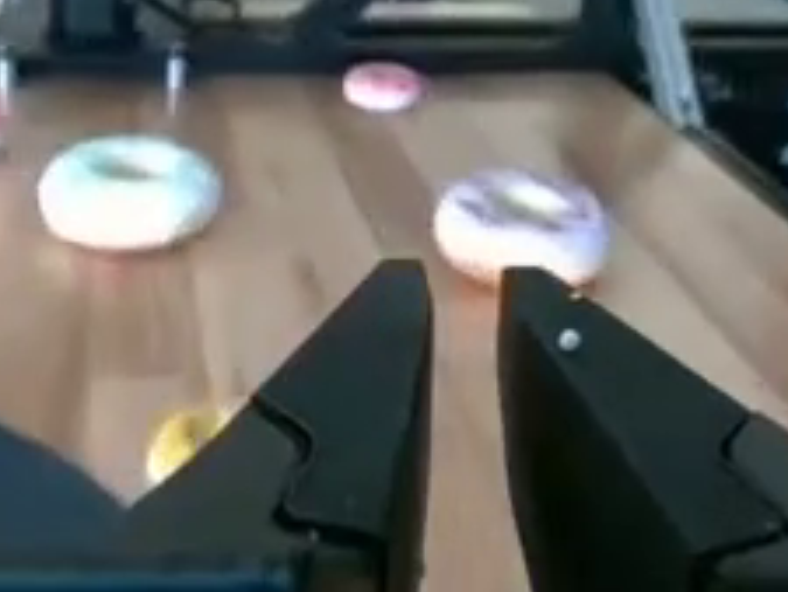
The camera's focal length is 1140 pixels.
If the camera rolled a half turn around its lens axis, which side of the image would the pale glazed donut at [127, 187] be on, left or right? -> right
Is the pale glazed donut's pixel x-coordinate less than half the image width? -> yes
